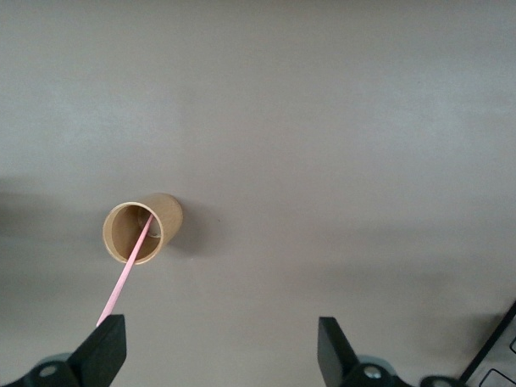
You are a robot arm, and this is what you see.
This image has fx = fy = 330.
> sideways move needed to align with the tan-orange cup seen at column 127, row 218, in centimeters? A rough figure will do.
16 cm left to line up with the tan-orange cup seen at column 127, row 218.
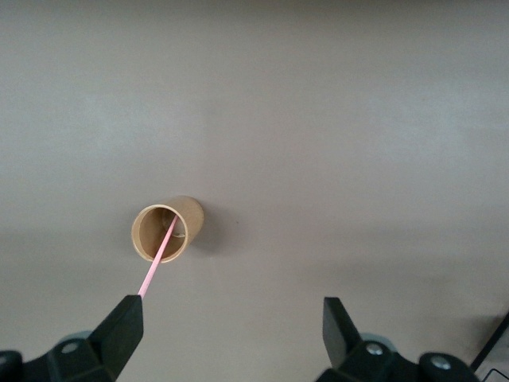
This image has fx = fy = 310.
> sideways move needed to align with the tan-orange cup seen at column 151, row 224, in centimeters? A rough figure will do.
15 cm left to line up with the tan-orange cup seen at column 151, row 224.
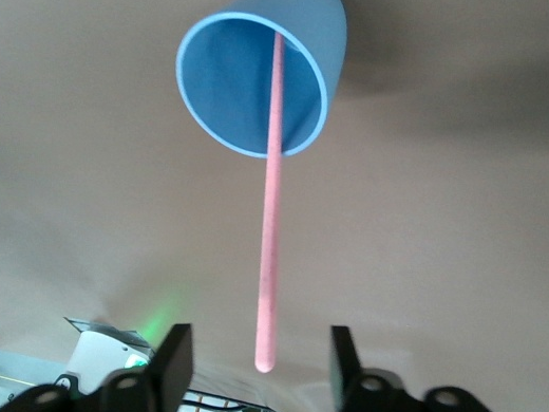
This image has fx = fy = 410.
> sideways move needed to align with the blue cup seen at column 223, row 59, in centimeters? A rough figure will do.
3 cm left to line up with the blue cup seen at column 223, row 59.
